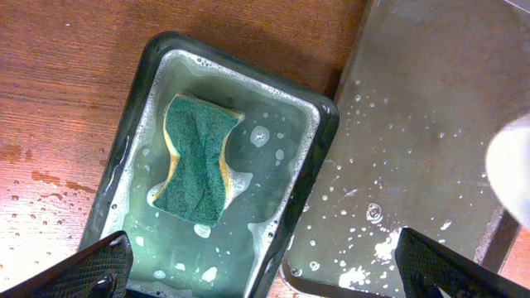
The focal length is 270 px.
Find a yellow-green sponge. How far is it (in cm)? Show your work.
Position in the image: (197, 161)
Edge pixels: (185, 220), (206, 102)
Size in pixels = √((206 − 185)² + (220 − 102)²) = 120 px
Actual size ≈ 11.5 cm
Distance = focal length × actual size / size in pixels = 270 × 11.5 / 120 = 25.9 cm
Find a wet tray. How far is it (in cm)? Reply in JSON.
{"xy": [414, 98], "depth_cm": 31.3}
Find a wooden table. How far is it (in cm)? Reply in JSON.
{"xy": [50, 179], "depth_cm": 26.6}
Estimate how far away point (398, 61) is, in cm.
30.4
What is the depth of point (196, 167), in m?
0.25
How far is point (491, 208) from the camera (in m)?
0.35
